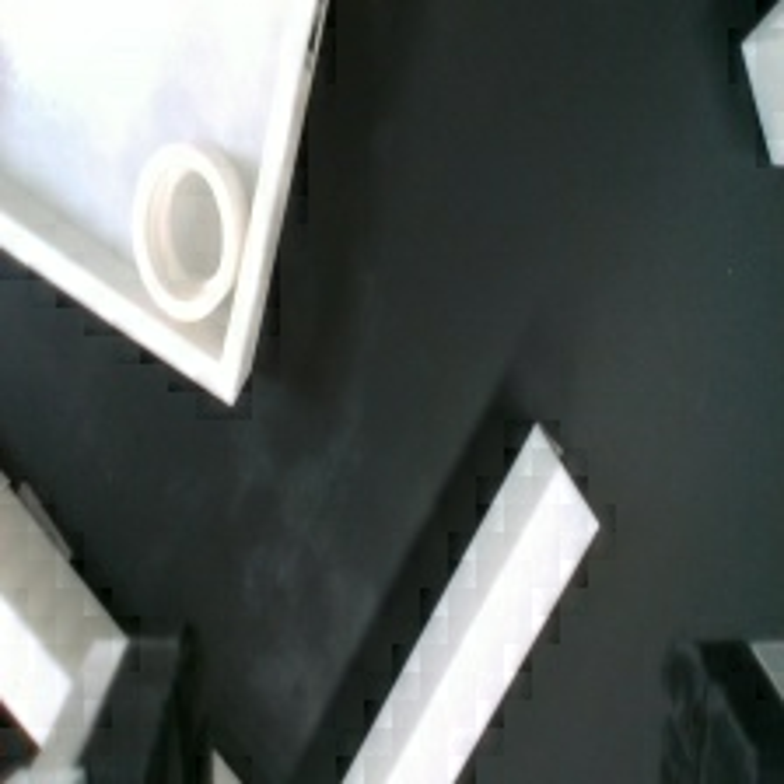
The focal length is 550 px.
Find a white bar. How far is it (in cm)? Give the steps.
Pixel: (537, 530)
Endpoints: (438, 602), (527, 650)
Span in pixels = √((527 − 438)² + (650 − 602)²) = 101 px
Real span ≈ 3.8 cm
Depth = focal length × real span / span in pixels = 550 × 3.8 / 101 = 20.7 cm
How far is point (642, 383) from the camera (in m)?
0.225
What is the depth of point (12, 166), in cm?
19.9
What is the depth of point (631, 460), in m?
0.229
